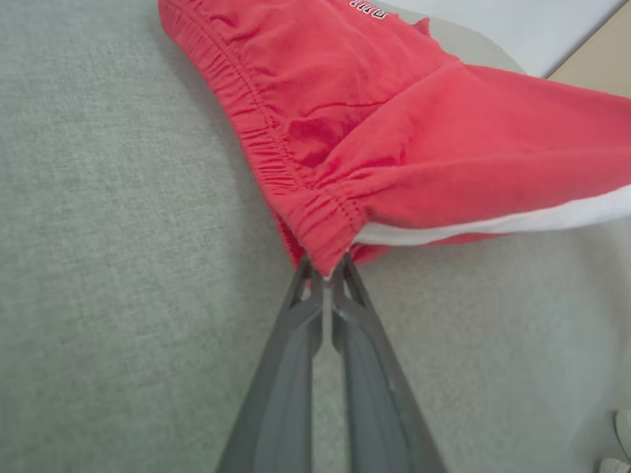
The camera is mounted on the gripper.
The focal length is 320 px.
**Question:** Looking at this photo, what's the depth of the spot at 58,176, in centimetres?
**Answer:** 11.6cm

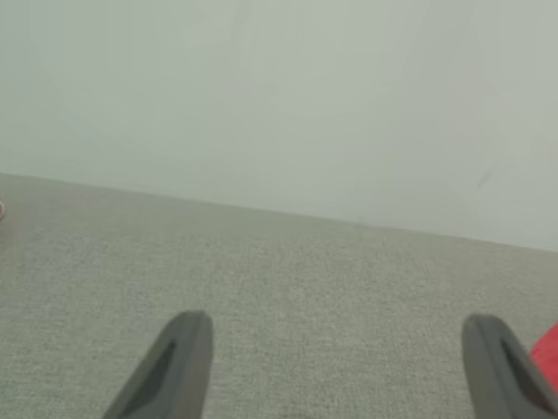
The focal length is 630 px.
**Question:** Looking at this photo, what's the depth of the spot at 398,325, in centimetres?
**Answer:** 34.1cm

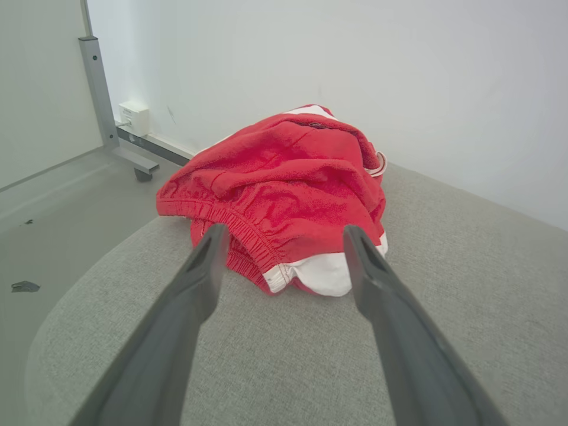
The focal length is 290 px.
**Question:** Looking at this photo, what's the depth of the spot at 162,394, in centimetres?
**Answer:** 5.6cm

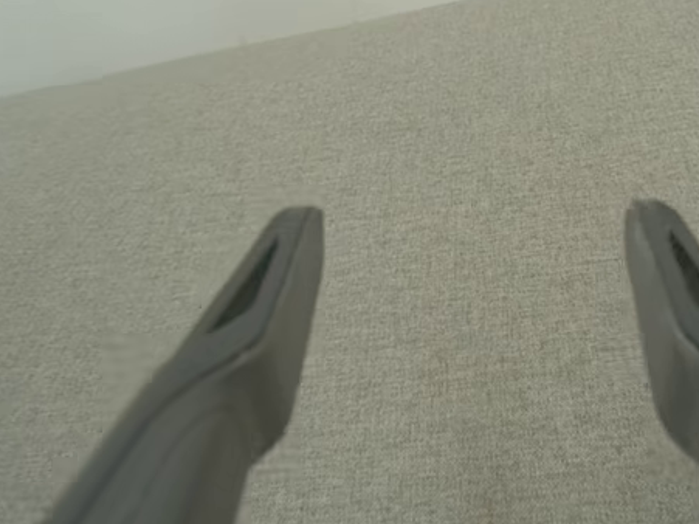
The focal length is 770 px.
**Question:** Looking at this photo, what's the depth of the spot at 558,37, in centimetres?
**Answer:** 36.5cm

